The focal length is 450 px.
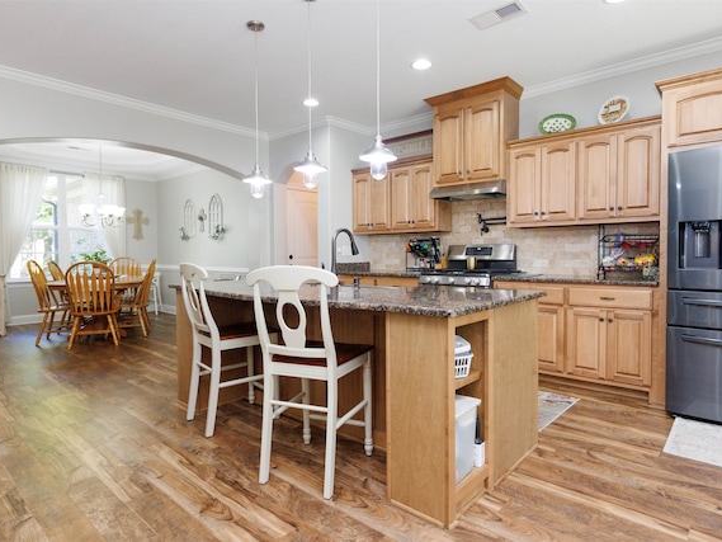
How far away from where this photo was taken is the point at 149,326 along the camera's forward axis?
6.17m

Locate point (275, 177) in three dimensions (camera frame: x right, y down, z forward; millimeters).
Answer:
(-1064, -1177, 5618)

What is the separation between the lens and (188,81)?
13.1 feet

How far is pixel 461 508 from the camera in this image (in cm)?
184

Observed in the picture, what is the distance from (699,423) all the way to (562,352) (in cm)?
95

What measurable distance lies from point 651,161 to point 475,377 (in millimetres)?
2451

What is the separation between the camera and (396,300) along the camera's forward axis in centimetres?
199

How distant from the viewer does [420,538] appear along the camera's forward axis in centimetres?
168

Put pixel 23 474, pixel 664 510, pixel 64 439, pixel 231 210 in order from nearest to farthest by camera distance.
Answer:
pixel 664 510
pixel 23 474
pixel 64 439
pixel 231 210

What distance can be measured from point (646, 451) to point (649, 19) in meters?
2.72

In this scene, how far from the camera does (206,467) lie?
226cm

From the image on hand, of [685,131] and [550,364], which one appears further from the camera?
[550,364]

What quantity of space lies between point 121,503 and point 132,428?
91 cm

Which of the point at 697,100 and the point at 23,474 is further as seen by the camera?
the point at 697,100

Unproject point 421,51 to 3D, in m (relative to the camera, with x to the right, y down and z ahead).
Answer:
(0.46, -1.67, 3.39)

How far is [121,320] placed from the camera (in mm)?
6343

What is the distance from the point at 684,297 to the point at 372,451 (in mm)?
2208

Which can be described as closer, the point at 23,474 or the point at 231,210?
the point at 23,474

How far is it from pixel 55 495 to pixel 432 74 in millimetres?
3781

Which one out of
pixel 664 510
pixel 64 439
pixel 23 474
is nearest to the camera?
pixel 664 510

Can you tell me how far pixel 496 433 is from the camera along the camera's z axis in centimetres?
204

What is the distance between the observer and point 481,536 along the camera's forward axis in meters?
1.69

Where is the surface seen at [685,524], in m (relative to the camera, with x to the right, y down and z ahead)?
(1.28, 1.00, 1.73)
